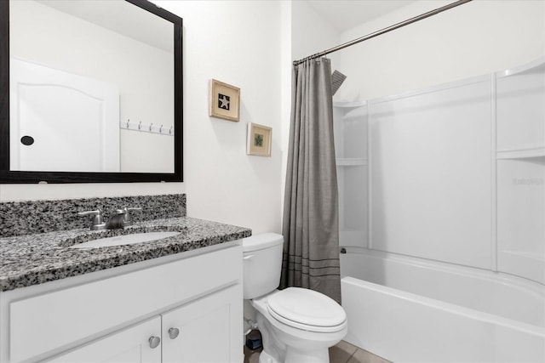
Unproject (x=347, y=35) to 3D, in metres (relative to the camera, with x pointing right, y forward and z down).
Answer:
(0.78, 2.70, -1.52)

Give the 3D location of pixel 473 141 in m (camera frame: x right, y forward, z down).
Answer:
(1.51, 1.95, -0.30)

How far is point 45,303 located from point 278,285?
52.9 inches

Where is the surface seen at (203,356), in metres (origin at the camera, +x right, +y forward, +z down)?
(-0.24, 0.91, 0.61)

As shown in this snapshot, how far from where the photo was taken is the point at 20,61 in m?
0.96

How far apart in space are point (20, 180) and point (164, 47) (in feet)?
2.90

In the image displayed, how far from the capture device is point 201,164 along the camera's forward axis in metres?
1.52

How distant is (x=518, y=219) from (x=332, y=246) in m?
1.28

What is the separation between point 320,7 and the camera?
2.29 metres

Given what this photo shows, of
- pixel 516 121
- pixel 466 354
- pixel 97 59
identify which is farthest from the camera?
pixel 516 121

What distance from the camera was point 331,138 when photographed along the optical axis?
178cm

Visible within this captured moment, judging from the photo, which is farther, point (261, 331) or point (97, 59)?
point (261, 331)

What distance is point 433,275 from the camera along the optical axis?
6.74 ft

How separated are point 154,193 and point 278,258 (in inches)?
33.1

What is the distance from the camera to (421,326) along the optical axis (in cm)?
146

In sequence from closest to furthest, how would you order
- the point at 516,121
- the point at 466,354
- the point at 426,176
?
the point at 466,354
the point at 516,121
the point at 426,176

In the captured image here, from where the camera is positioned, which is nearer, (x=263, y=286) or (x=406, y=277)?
(x=263, y=286)

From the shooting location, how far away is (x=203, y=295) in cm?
91

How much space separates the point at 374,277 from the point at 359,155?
1.13 meters

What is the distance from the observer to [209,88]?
1.54 meters

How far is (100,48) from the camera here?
1.15 metres

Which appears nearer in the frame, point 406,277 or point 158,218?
point 158,218

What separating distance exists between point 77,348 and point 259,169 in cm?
138
